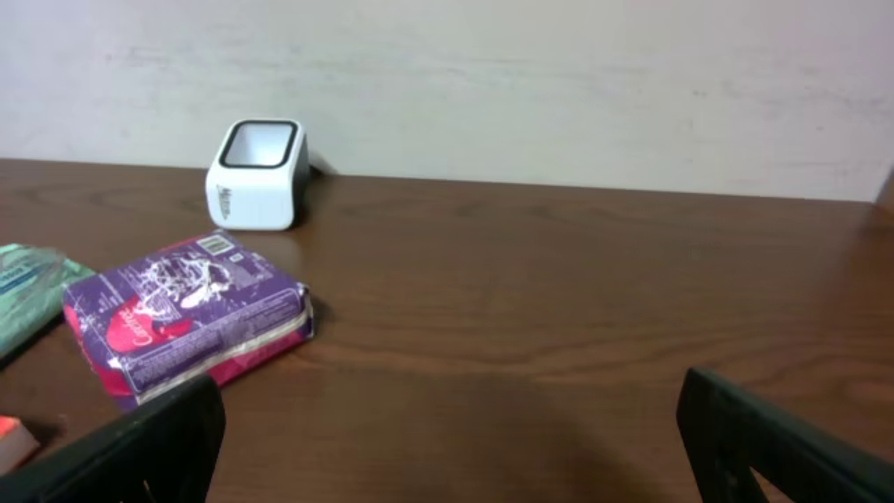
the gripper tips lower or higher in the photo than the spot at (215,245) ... lower
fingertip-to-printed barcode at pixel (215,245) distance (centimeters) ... 31.3
